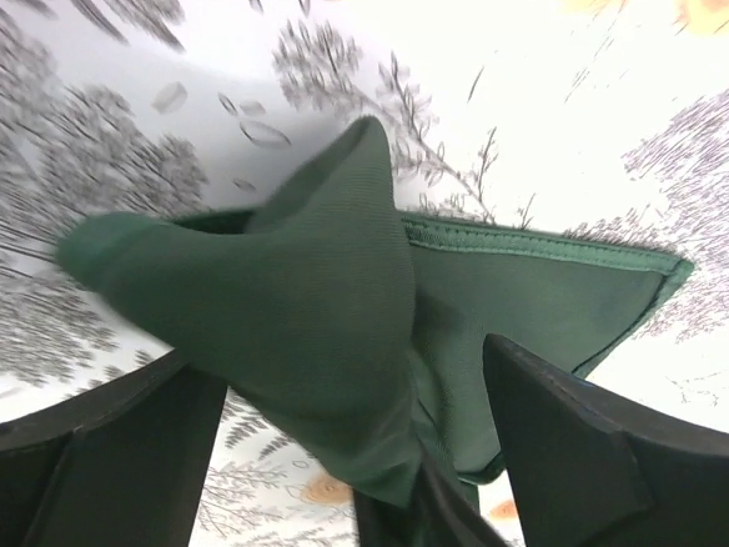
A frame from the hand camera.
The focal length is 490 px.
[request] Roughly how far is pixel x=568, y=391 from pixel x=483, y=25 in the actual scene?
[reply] approx 7.9 cm
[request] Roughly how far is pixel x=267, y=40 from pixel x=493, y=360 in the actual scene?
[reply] approx 10.1 cm
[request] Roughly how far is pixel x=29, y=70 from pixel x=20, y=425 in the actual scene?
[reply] approx 6.6 cm
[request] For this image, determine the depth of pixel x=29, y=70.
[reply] Pixel x=29, y=70 sits about 9.3 cm away.
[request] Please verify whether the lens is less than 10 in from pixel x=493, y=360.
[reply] Yes
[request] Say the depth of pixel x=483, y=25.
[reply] It's 10.6 cm away.
